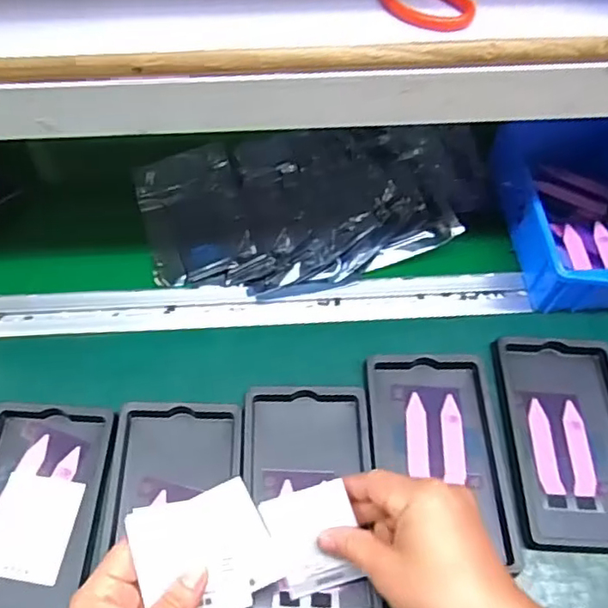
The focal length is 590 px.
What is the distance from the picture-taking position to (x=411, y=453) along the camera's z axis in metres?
0.444

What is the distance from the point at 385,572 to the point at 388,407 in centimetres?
15.1

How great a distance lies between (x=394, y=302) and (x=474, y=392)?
107mm

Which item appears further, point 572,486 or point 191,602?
point 572,486

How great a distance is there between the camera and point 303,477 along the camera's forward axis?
0.432m

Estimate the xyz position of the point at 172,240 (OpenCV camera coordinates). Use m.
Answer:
(-0.119, -0.058, 0.529)

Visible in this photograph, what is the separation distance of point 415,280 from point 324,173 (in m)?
0.127

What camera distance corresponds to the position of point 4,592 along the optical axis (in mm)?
376

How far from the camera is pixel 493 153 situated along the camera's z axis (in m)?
0.593

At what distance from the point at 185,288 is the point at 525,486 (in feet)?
1.017

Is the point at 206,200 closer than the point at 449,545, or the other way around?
the point at 449,545

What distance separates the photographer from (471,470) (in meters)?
0.441

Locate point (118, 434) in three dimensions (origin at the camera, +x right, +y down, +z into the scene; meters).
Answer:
(-0.138, 0.096, 0.428)

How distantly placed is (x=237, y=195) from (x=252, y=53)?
217 millimetres

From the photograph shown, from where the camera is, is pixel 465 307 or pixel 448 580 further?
pixel 465 307

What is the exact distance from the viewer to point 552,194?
56.8 centimetres

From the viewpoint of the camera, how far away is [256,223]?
0.531 metres

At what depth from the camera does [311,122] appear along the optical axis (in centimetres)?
67.6

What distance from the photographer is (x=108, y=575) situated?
0.322 metres

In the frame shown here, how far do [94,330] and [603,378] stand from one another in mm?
418

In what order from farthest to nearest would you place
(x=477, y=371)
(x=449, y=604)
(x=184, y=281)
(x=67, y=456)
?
(x=184, y=281) → (x=477, y=371) → (x=67, y=456) → (x=449, y=604)

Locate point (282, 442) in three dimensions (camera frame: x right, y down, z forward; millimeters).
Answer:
(-18, 115, 488)

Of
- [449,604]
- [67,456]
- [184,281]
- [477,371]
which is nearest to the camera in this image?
[449,604]
